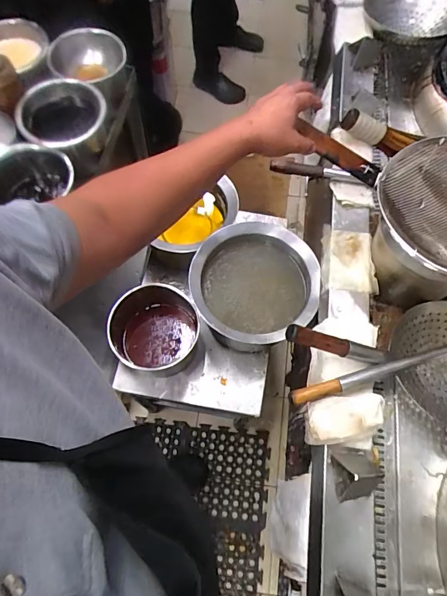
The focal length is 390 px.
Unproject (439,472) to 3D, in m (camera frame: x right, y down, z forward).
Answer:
(0.377, 0.305, 0.685)

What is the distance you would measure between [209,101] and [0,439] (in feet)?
7.038

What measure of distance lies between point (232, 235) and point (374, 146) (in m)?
0.378

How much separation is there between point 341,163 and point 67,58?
64.4 centimetres

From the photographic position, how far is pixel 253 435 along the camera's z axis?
139.6 centimetres

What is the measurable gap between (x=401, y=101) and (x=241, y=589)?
4.923 ft

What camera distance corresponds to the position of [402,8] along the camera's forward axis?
3.523 feet

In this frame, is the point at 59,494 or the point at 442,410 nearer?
the point at 59,494

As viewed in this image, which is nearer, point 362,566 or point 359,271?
point 362,566

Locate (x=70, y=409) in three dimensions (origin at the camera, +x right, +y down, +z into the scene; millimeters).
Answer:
(-114, 83, 292)

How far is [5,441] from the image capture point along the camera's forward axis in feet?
0.730

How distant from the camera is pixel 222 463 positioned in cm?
138.2

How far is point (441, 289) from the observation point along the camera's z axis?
728 mm

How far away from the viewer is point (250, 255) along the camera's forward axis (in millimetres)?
923

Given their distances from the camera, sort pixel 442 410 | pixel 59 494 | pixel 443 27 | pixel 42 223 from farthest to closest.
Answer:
pixel 443 27, pixel 442 410, pixel 42 223, pixel 59 494

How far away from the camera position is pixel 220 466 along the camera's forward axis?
1.377 m

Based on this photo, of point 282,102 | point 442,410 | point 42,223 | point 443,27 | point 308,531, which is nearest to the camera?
point 42,223

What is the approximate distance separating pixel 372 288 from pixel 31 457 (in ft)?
2.271

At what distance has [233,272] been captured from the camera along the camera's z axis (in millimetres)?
919

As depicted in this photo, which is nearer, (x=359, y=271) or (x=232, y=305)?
(x=359, y=271)

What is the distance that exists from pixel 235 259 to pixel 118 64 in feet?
1.598

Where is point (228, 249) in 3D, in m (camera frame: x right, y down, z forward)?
(0.012, -0.114, 0.917)

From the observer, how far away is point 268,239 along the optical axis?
2.985ft
